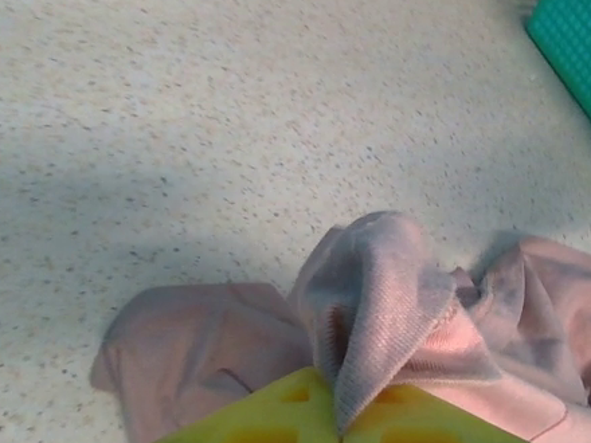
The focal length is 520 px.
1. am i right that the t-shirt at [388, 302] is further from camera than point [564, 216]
no
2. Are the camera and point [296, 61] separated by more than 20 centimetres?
yes
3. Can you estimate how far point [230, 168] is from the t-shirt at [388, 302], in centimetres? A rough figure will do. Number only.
31
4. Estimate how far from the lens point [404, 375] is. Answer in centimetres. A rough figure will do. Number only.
9
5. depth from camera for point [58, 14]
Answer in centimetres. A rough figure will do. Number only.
40
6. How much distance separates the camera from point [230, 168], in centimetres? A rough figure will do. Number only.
38
